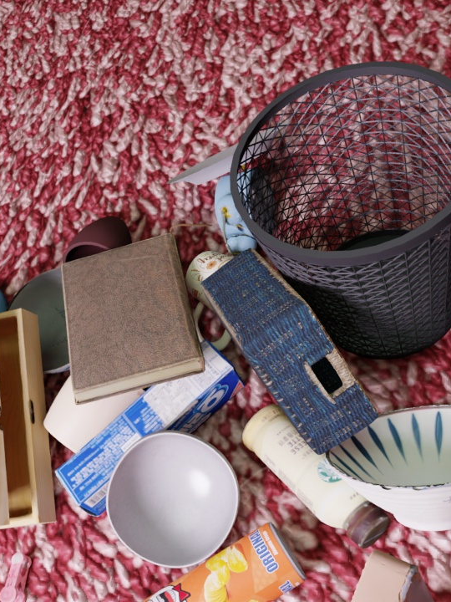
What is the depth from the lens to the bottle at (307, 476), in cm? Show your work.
Edges: (252, 416), (376, 540)
Actual span across the view ≈ 17.3 cm
Span in the image = √((376 − 252)² + (540 − 416)²) = 175 px
Focal length ≈ 770 px
Depth = focal length × actual span ÷ span in the image = 770 × 17.3 ÷ 175 = 76.1 cm
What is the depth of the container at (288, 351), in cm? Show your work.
Edges: (229, 260), (347, 438)
Actual span across the view ≈ 21.2 cm
Span in the image = √((347 − 229)² + (438 − 260)²) = 214 px
Depth = focal length × actual span ÷ span in the image = 770 × 21.2 ÷ 214 = 76.3 cm
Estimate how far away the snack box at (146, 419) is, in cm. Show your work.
Edges: (72, 499), (227, 360)
Actual span across the view ≈ 23.2 cm
Span in the image = √((227 − 72)² + (499 − 360)²) = 208 px
Depth = focal length × actual span ÷ span in the image = 770 × 23.2 ÷ 208 = 85.9 cm
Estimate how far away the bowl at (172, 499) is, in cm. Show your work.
Edges: (172, 431), (172, 568)
Actual span across the view ≈ 14.1 cm
Span in the image = 568 − 431 = 137 px
Depth = focal length × actual span ÷ span in the image = 770 × 14.1 ÷ 137 = 79.2 cm
